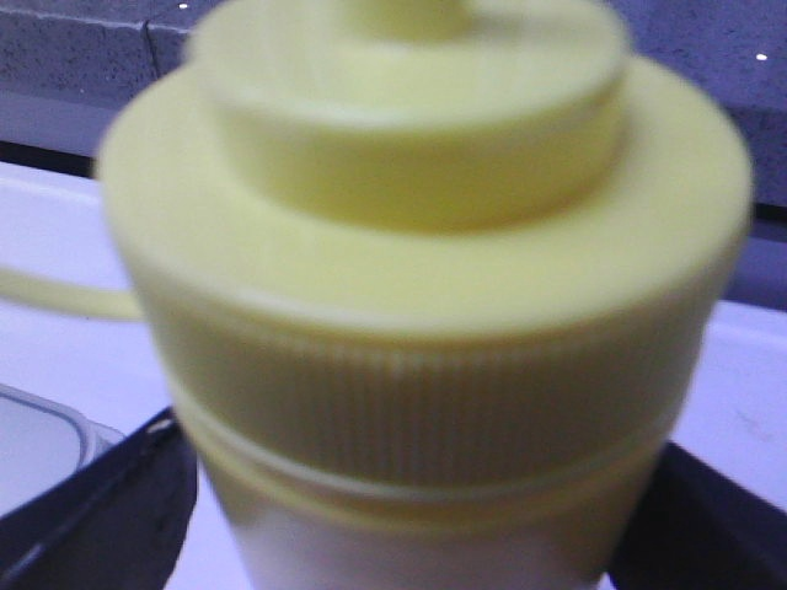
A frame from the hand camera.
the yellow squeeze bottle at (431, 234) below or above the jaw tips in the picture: above
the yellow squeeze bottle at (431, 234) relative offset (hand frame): right 1 millimeter / up 57 millimeters / back 50 millimeters
